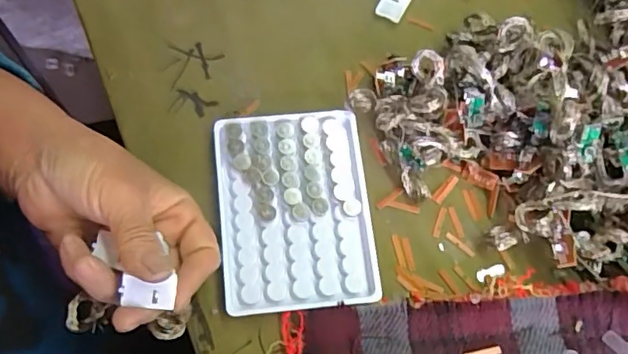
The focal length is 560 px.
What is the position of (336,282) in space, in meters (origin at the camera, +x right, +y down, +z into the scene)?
(0.014, 0.065, 0.339)

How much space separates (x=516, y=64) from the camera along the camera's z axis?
0.380 m

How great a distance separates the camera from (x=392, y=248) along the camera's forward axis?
35.9 centimetres

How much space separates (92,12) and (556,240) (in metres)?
0.352

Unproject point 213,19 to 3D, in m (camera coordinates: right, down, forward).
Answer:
(-0.074, -0.115, 0.417)

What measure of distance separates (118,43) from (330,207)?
0.194 meters

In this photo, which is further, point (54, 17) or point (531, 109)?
point (54, 17)

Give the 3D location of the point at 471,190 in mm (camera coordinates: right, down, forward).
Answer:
(105, 9, 376)

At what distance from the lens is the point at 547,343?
12.69 inches

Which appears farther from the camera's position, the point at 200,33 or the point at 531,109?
the point at 200,33

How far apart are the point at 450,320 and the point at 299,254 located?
98 millimetres

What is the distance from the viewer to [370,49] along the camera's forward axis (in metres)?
0.412

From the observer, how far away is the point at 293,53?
408 mm

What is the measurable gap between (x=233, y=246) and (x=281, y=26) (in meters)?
0.174

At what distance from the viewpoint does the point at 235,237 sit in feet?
1.136

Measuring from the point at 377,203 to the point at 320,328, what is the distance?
92 millimetres

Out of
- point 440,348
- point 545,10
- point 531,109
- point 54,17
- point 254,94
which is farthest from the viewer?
point 54,17

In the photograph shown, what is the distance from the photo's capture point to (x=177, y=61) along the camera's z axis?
401 mm

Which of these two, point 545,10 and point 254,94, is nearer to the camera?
point 254,94

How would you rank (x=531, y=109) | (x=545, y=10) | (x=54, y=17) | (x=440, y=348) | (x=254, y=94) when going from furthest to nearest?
(x=54, y=17), (x=545, y=10), (x=254, y=94), (x=531, y=109), (x=440, y=348)

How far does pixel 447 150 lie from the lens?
1.219ft

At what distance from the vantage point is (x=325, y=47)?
1.345 ft

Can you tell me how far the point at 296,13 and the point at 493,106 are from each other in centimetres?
16.1
